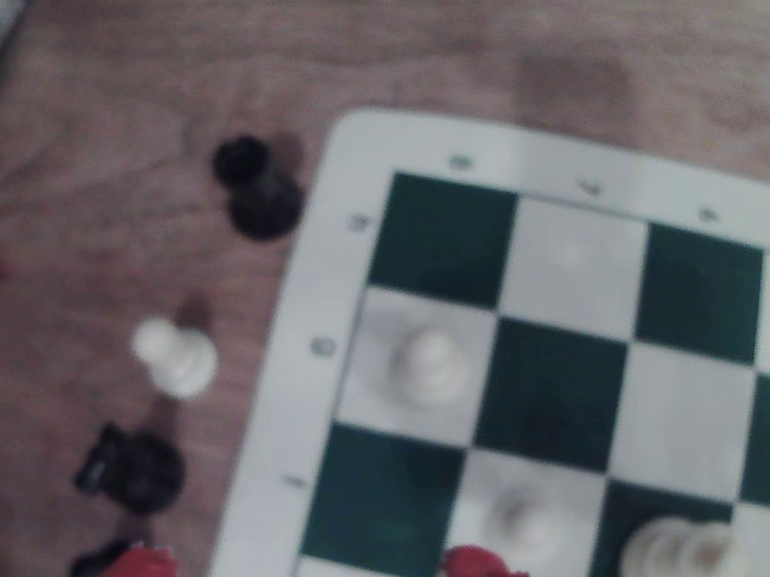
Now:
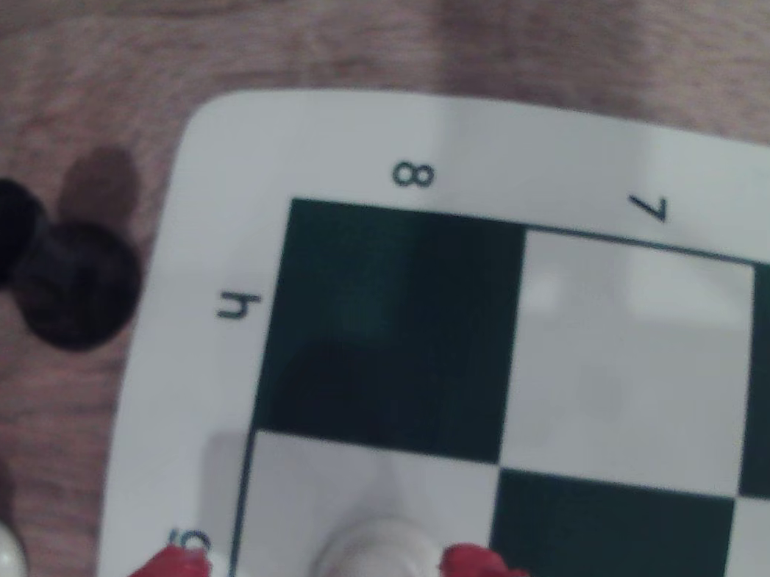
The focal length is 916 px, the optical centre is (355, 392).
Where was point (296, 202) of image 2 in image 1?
[397, 173]
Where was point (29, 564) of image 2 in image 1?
[222, 358]
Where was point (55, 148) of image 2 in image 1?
[251, 130]
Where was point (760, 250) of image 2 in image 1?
[651, 214]
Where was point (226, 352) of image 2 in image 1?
[352, 248]
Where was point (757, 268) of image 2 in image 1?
[649, 226]
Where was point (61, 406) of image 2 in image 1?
[250, 271]
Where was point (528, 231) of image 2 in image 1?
[520, 196]
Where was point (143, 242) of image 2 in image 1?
[306, 187]
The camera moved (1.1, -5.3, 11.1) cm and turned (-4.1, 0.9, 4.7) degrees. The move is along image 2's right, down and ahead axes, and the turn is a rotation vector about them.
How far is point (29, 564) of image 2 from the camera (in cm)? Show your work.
Match in image 1: (222, 358)
Lens distortion: too large to triangulate
Depth ≈ 14.1 cm
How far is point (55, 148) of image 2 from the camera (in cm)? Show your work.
Match in image 1: (251, 130)
Lens distortion: too large to triangulate
Depth ≈ 15.2 cm
